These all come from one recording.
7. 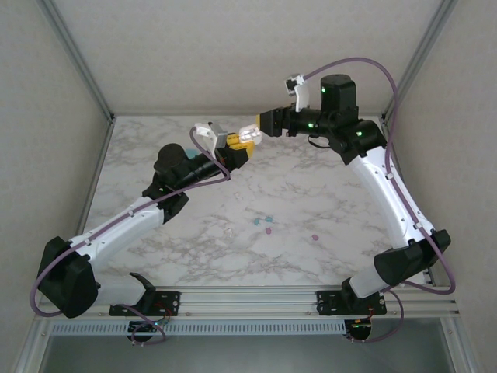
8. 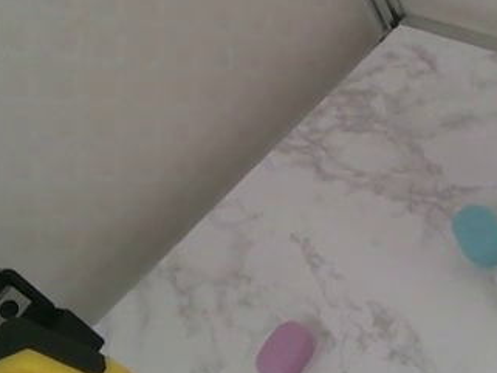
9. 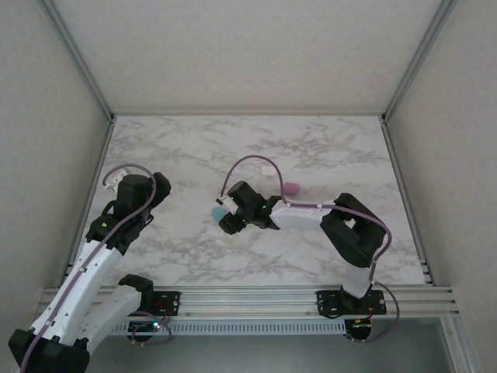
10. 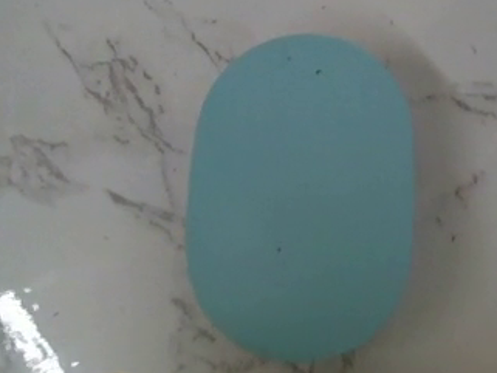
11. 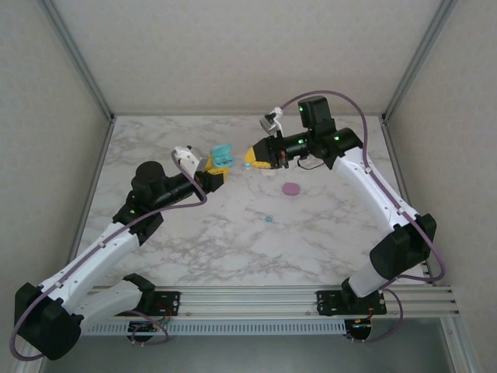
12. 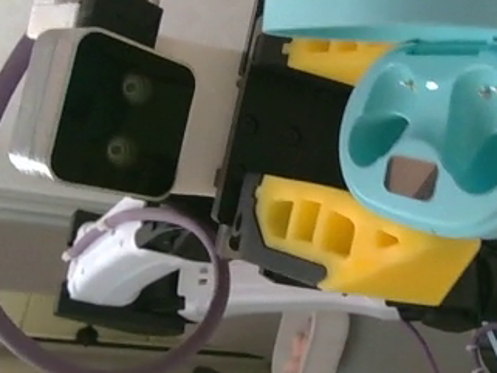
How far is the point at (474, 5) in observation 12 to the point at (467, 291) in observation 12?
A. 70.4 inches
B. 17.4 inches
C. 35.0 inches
B.
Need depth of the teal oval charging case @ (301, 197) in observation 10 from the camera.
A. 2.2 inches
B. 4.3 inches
B.
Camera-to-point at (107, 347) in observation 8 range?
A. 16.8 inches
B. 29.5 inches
B.
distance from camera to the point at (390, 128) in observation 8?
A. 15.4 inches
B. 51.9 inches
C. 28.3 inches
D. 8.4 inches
C.
